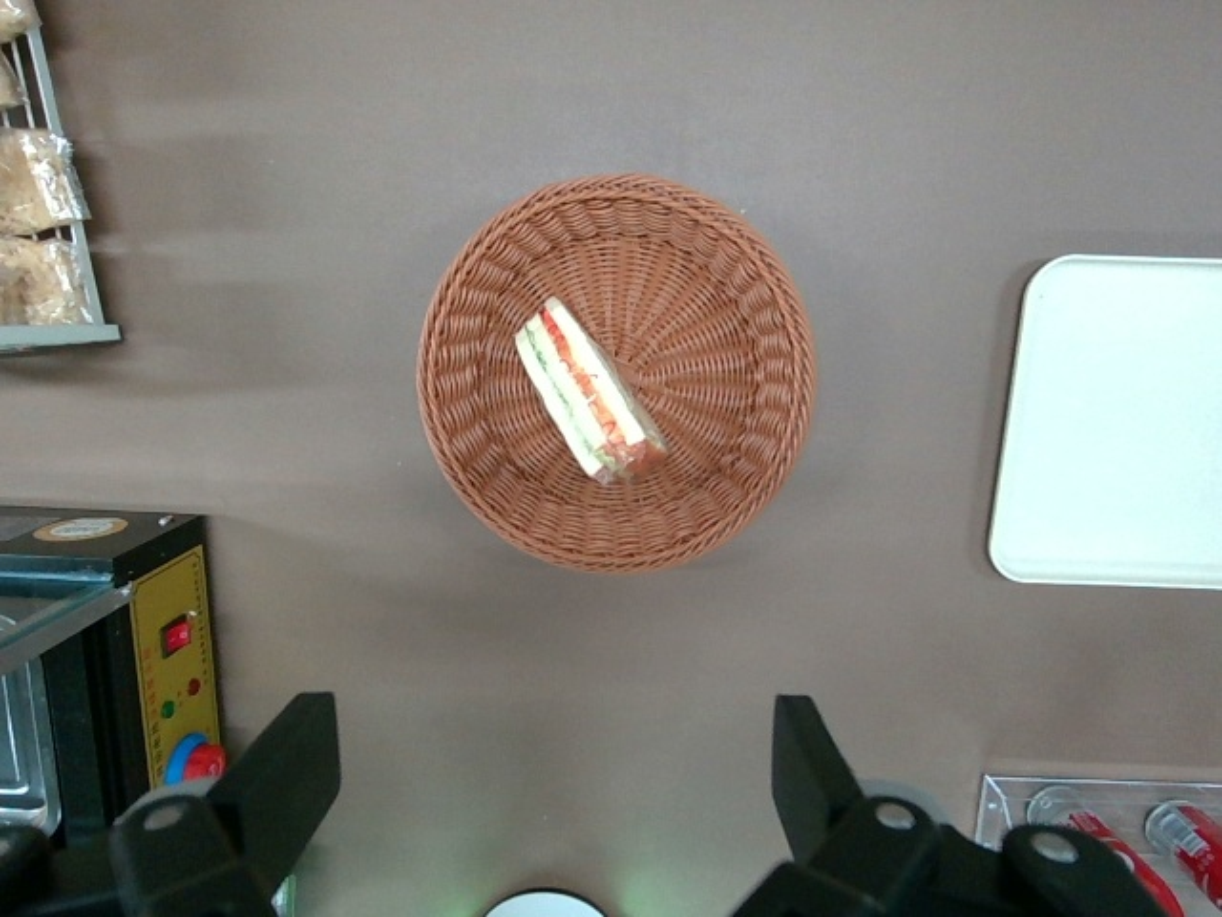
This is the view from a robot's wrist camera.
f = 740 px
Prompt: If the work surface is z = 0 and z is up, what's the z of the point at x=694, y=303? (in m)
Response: ~0.017 m

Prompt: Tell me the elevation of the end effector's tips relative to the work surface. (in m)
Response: ~0.453 m

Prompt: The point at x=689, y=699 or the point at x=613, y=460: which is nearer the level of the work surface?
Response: the point at x=689, y=699

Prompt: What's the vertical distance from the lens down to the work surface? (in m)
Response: ~0.601 m

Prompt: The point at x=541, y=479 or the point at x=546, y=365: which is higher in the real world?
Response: the point at x=546, y=365

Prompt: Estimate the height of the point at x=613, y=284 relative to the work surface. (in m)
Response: ~0.016 m

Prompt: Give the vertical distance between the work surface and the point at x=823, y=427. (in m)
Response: ~0.000 m

